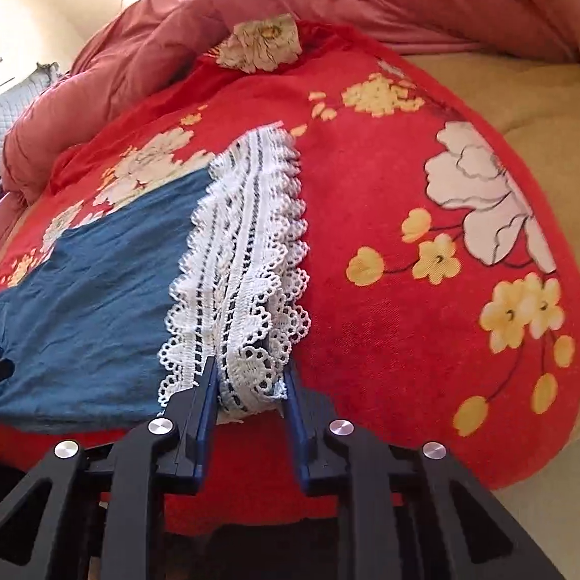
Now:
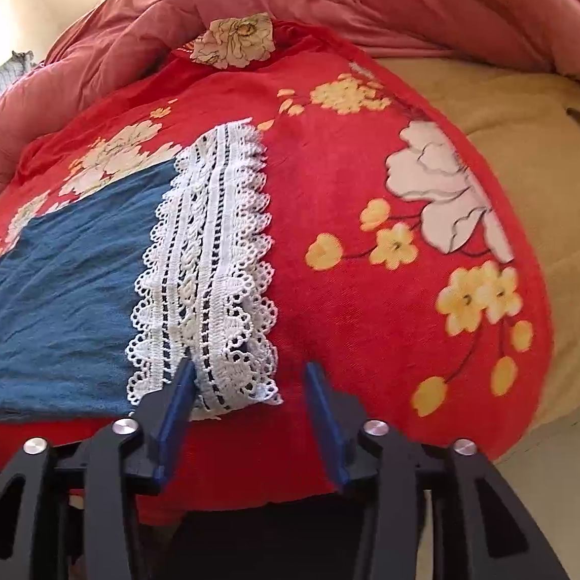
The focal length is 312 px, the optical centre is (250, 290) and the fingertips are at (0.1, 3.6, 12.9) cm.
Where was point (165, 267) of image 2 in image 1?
[200, 272]
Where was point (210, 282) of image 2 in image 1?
[238, 283]
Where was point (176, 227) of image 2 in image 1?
[212, 233]
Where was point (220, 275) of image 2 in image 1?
[249, 277]
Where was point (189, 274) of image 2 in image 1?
[223, 277]
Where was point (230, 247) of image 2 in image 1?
[262, 250]
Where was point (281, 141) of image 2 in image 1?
[315, 146]
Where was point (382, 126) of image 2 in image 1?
[418, 128]
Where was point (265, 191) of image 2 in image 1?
[300, 197]
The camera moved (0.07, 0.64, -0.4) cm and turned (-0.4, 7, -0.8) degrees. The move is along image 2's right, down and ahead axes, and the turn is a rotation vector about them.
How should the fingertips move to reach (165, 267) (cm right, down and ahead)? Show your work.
In image 1: (200, 272)
Lens distortion: small
Corrected for the turn = (200, 272) rotated by (0.4, -7, 0.8) degrees = (160, 268)
Parallax in x = 160 - 165 = -5 px, too small to triangulate
Depth ~ 15.9 cm
Right of the camera ~ -4.5 cm
Down from the camera ~ -1.2 cm
From the fingertips = (right, down, depth) - fingertips = (-4.5, -1.2, 15.9) - (0.1, 3.6, 12.9) = (-4.6, -4.8, 3.0) cm
If I closed now, would that point be between the fingertips? no
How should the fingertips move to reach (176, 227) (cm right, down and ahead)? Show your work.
In image 1: (212, 233)
Lens distortion: small
Corrected for the turn = (212, 233) rotated by (0.4, -7, 0.8) degrees = (173, 229)
Parallax in x = 173 - 176 = -3 px, too small to triangulate
Depth ~ 17.6 cm
Right of the camera ~ -4.3 cm
Down from the camera ~ -3.7 cm
From the fingertips = (right, down, depth) - fingertips = (-4.3, -3.7, 17.6) - (0.1, 3.6, 12.9) = (-4.4, -7.3, 4.7) cm
If I closed now, would that point be between the fingertips? no
